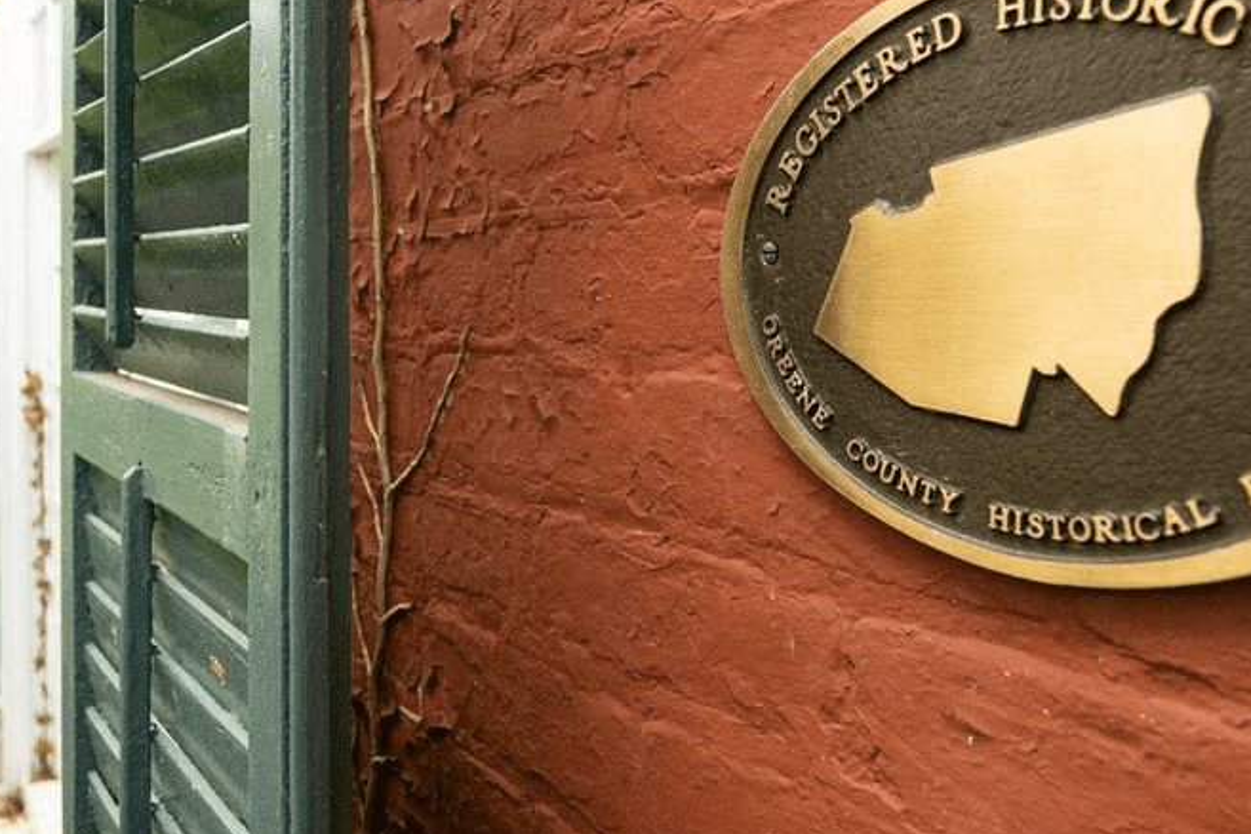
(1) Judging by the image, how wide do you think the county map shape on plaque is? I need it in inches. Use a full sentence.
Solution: The county map shape on plaque is roughly 4.7 in across.
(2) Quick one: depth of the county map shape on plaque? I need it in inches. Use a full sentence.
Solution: The camera is separated from the county map shape on plaque by 17.8 in.
